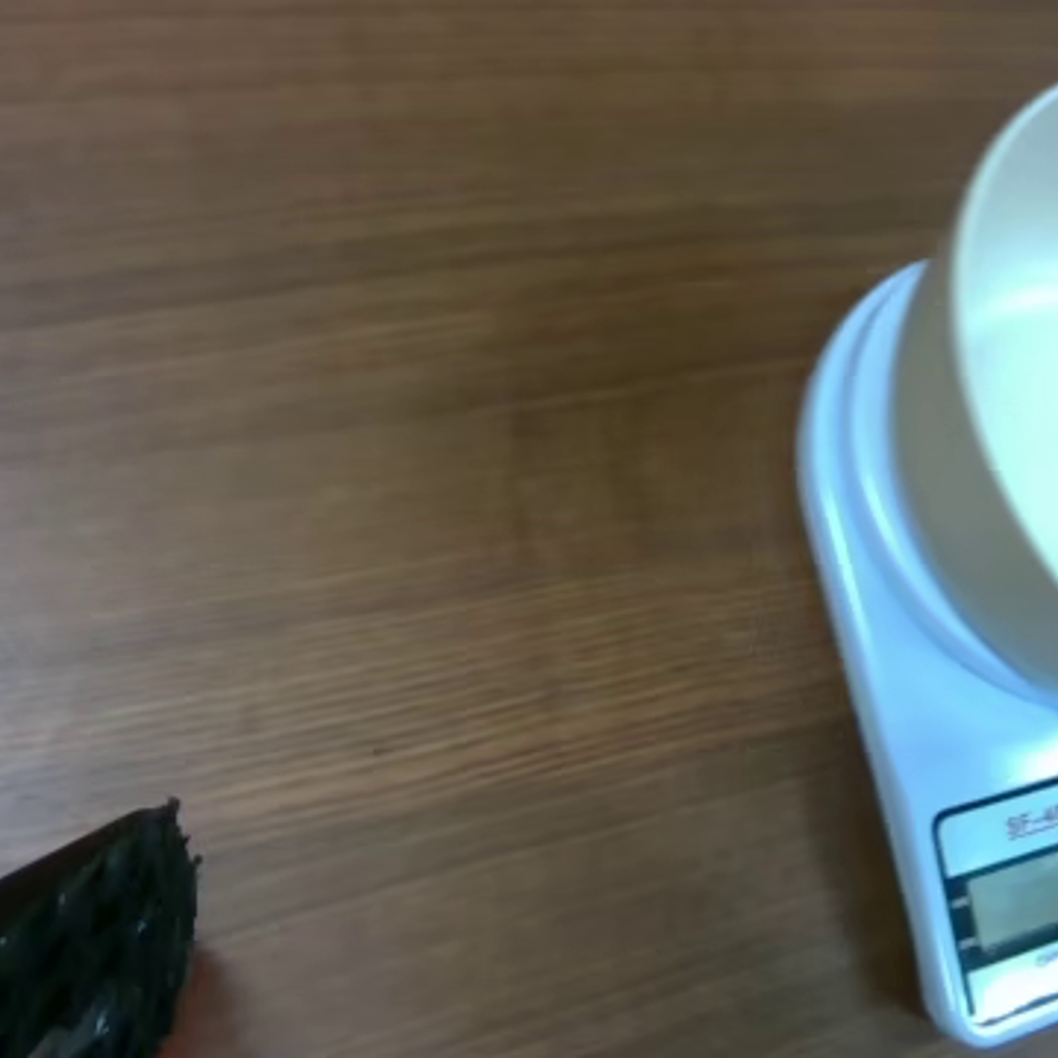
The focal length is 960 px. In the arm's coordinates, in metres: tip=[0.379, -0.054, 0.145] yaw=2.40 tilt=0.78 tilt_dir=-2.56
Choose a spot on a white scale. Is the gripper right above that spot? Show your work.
White scale: pixel (997, 768)
Where the gripper would land: (506, 837)
Offset right in the image ≈ 0.129 m
Offset up in the image ≈ 0.019 m
Image right, in the arm's axes = (cos(yaw), sin(yaw)) = (cos(2.40), sin(2.40)) = (-0.737, 0.675)
Image up, in the arm's axes = (-sin(yaw), cos(yaw)) = (-0.675, -0.737)
Move = offset right × image right + offset up × image up = 0.129 × (-0.737, 0.675) + 0.019 × (-0.675, -0.737) = (-0.108, 0.073) m
Goal = tip + move = (0.379, -0.054) + (-0.108, 0.073) = (0.271, 0.019) m
Distance to move = √((-0.108)² + 0.073²) = 0.130 m
Lined up (within 0.02 m)? 0.130 ≥ 0.02, so no
